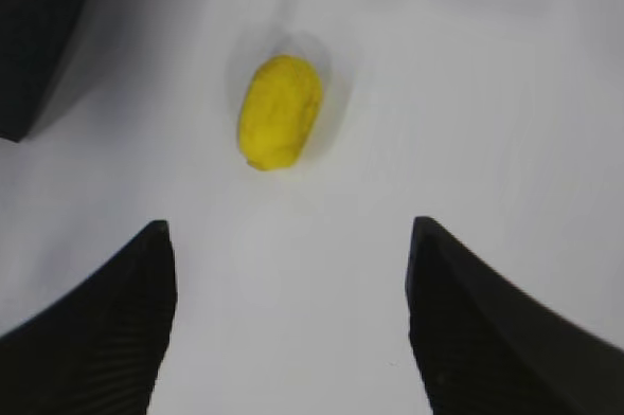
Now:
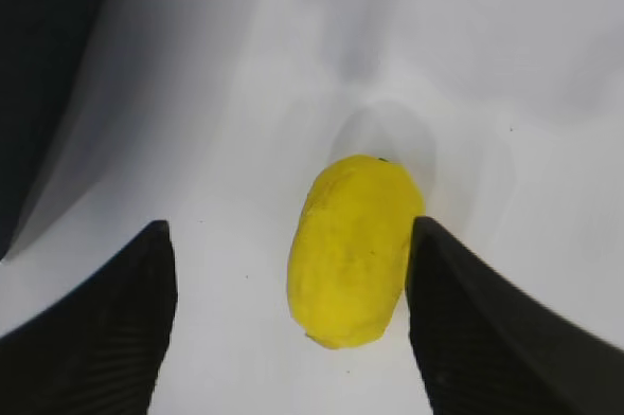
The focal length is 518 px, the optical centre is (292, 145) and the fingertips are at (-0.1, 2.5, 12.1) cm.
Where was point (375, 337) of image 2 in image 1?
[291, 160]
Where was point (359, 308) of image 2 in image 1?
[279, 138]
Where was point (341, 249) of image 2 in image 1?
[270, 103]
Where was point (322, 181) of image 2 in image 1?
[260, 67]
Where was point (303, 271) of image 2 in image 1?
[247, 117]
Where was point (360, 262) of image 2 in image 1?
[281, 110]
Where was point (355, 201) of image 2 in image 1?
[279, 75]
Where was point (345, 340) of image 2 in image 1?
[271, 161]
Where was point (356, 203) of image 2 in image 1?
[280, 76]
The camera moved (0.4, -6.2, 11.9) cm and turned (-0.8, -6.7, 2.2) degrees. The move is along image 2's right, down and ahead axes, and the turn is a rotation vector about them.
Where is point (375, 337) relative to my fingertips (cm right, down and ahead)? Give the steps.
In image 1: (291, 160)
Lens distortion: small
Without the rotation = (291, 160) rotated by (0.8, 6.7, -2.2) degrees = (352, 152)
Disparity in y = 152 - 337 = -185 px
Pixels from centre = 152 - 145 = 7 px
Depth = (focal length × move down - pixels from centre × move ahead) / disparity = (518 × (-6.2) - 7 × 11.9) / (-185) = (-3211.6 - 83.3) / (-185) = -3294.9 / (-185) = 17.8 cm
Right of the camera = (x - centre x) × depth / focal length = (375 - 292) × 17.8 / 518 = 2.9 cm
Down from the camera = (y - centre y) × depth / focal length = (337 - 145) × 17.8 / 518 = 6.6 cm
From the fingertips = (right, down, depth) - fingertips = (2.9, 6.6, 17.8) - (-0.1, 2.5, 12.1) = (3.0, 4.1, 5.7) cm
If I closed now, would that point be between the fingertips? no
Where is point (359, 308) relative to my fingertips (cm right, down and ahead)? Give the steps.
In image 1: (279, 138)
Lens distortion: small
Without the rotation = (279, 138) rotated by (0.8, 6.7, -2.2) degrees = (339, 130)
Disparity in y = 130 - 308 = -178 px
Pixels from centre = 130 - 145 = -15 px
Depth = (focal length × move down - pixels from centre × move ahead) / disparity = (518 × (-6.2) - (-15) × 11.9) / (-178) = (-3211.6 - (-178.5)) / (-178) = -3033.1 / (-178) = 17.0 cm
Right of the camera = (x - centre x) × depth / focal length = (359 - 292) × 17.0 / 518 = 2.2 cm
Down from the camera = (y - centre y) × depth / focal length = (308 - 145) × 17.0 / 518 = 5.3 cm
From the fingertips = (right, down, depth) - fingertips = (2.2, 5.3, 17.0) - (-0.1, 2.5, 12.1) = (2.3, 2.8, 4.9) cm
If I closed now, would that point be between the fingertips? no
